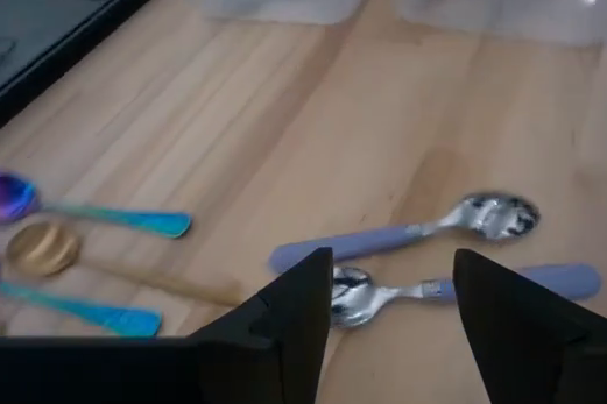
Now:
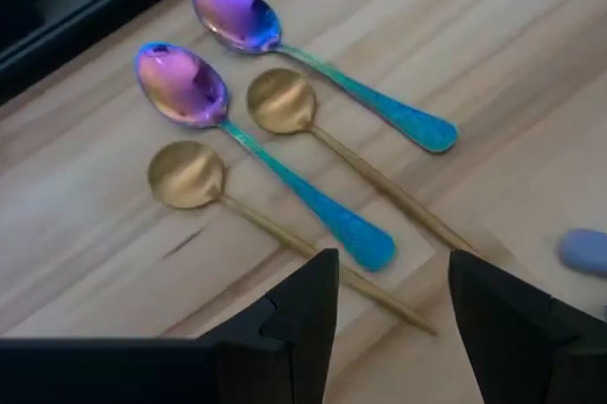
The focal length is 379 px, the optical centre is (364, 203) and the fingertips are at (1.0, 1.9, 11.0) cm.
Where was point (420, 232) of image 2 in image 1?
[176, 299]
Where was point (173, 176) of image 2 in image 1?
out of view
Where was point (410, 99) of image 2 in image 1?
[153, 208]
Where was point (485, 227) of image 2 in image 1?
[223, 273]
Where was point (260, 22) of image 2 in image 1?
[11, 194]
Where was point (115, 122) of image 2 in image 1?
out of view
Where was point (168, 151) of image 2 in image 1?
out of view
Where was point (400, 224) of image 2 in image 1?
[160, 300]
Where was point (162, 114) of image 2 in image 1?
out of view
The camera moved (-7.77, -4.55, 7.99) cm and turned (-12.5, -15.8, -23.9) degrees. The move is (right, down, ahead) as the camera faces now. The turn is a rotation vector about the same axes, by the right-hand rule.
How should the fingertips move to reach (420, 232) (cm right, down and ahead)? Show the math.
In image 1: (176, 299)
Lens distortion: small
With the camera's turn undone = (176, 299) rotated by (12.5, 15.8, 23.9) degrees = (289, 156)
Parallax in x = 289 - 420 = -131 px
Pixels from centre = 289 - 364 = -75 px
Depth = (focal length · move right - pixels from centre · move ahead) / parallax = (379 · (-7.77) - (-75) · 7.99) / (-131) = (-2944.83 - (-599.25)) / (-131) = -2345.58 / (-131) = 17.9 cm
Right of the camera = (x - centre x) · depth / focal length = (420 - 364) · 17.9 / 379 = 2.6 cm
Down from the camera = (y - centre y) · depth / focal length = (232 - 203) · 17.9 / 379 = 1.4 cm
Offset = (right, down, depth) - fingertips = (2.6, 1.4, 17.9) - (1.0, 1.9, 11.0) = (1.6, -0.5, 6.9) cm
Between the fingers? no
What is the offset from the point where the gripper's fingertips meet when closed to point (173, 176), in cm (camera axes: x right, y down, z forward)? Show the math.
In image 1: out of view, so can't triangulate
Depth by eye ≈ 20.2 cm
Right of the camera = (x - centre x) · depth / focal length = (173 - 364) · 20.2 / 379 = -10.2 cm
Down from the camera = (y - centre y) · depth / focal length = (176 - 203) · 20.2 / 379 = -1.4 cm
Offset = (right, down, depth) - fingertips = (-10.2, -1.4, 20.2) - (1.0, 1.9, 11.0) = (-11.2, -3.3, 9.2) cm
Between the fingers? no
